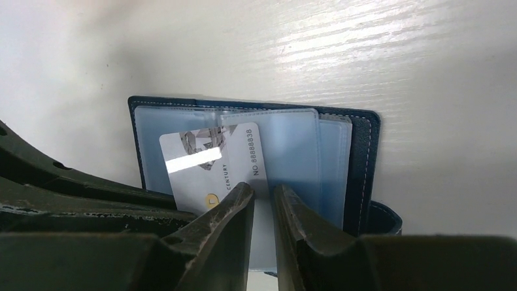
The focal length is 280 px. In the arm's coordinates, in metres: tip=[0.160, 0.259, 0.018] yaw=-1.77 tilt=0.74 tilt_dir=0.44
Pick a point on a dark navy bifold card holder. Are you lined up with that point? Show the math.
Dark navy bifold card holder: pixel (369, 218)
Where the gripper would land, going straight down: (264, 189)
Gap right in the image ≈ 0.053 m
Gap up in the image ≈ -0.007 m
Image right, in the arm's axes = (cos(yaw), sin(yaw)) = (cos(-1.77), sin(-1.77)) = (-0.198, -0.980)
Image up, in the arm's axes = (-sin(yaw), cos(yaw)) = (0.980, -0.198)
Move = gap right × image right + gap up × image up = 0.053 × (-0.198, -0.980) + (-0.007) × (0.980, -0.198) = (-0.017, -0.051) m
New position = tip + move = (0.160, 0.259) + (-0.017, -0.051) = (0.143, 0.208) m
Distance to move = √((-0.017)² + (-0.051)²) = 0.054 m
Lined up (within 0.02 m)? 0.054 ≥ 0.02, so no
